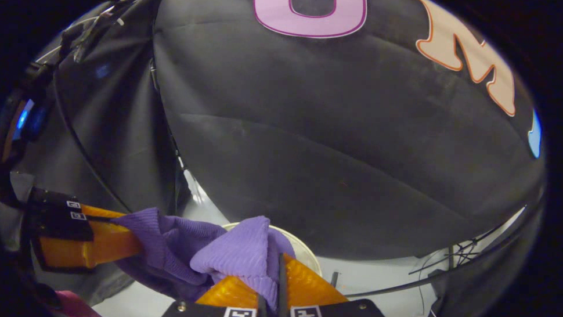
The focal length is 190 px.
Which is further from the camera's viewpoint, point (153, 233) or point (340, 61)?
point (340, 61)

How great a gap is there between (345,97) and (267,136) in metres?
0.228

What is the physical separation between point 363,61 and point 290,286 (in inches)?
16.85

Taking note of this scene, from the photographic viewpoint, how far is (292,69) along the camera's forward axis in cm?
38.4

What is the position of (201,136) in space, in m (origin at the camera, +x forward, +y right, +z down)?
(0.535, -0.245, -0.082)

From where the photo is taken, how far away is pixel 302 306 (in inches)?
2.53

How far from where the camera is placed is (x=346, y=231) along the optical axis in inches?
23.06

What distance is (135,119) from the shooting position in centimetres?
46.4

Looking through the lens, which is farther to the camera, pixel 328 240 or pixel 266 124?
pixel 328 240

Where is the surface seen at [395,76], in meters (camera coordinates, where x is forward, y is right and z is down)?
(0.297, 0.237, -0.203)

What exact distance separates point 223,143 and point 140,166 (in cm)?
32.7

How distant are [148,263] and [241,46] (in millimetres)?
496

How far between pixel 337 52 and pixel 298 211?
0.542 metres

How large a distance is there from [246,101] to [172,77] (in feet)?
0.952

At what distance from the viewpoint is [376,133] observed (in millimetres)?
386

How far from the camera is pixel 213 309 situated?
0.171ft

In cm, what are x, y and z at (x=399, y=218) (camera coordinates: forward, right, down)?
(47.6, 38.3, 20.0)

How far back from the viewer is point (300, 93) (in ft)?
1.334

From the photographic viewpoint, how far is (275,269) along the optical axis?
10.6cm

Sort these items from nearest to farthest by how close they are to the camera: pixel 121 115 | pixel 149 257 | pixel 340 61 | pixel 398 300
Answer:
pixel 149 257, pixel 340 61, pixel 121 115, pixel 398 300

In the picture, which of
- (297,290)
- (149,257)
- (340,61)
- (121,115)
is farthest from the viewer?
(121,115)

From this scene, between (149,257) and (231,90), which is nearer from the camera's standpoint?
(149,257)

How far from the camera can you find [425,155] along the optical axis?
0.351 meters
